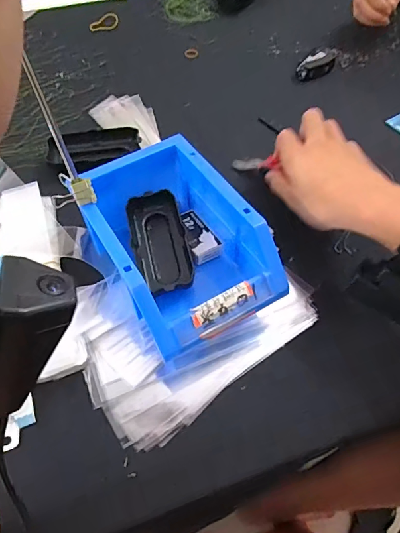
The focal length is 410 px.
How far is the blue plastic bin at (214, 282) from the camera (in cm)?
38.5
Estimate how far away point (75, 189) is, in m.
0.339
